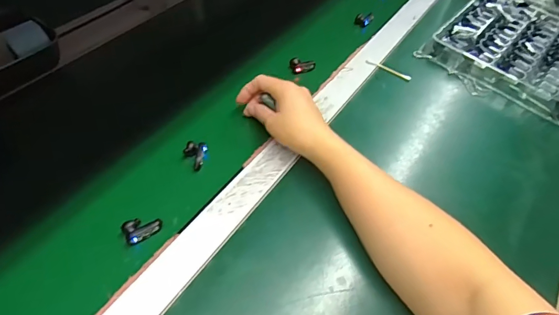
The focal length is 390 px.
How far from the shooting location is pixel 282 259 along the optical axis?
1.241ft

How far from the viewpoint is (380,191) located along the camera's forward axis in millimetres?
375

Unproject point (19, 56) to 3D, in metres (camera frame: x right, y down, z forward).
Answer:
(-0.314, -0.121, 0.471)

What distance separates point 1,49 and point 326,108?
400mm

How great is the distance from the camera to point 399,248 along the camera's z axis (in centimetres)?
35.2

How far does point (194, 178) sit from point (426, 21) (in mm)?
478

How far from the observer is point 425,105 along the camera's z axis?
0.55 m

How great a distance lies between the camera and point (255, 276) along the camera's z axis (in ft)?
1.22

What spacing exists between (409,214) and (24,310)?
1.142 feet

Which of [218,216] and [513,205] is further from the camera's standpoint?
[513,205]

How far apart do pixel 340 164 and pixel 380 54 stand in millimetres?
275

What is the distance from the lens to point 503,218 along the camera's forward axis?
436mm

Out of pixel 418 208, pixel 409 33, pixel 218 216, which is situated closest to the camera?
pixel 418 208

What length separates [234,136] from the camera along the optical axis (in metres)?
0.47

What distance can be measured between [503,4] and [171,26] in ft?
3.11

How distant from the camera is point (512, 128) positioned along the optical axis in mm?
537

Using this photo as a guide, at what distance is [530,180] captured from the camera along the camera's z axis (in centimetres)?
47.6

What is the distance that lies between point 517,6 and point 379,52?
0.880 feet

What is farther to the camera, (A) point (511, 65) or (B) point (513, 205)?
(A) point (511, 65)

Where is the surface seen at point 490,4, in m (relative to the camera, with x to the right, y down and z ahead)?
(0.352, -0.254, 0.652)

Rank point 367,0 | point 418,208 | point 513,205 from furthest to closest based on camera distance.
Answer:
1. point 367,0
2. point 513,205
3. point 418,208

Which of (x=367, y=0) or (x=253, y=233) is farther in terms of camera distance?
(x=367, y=0)

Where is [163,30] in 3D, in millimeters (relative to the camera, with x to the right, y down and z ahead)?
(-369, -404, 1245)
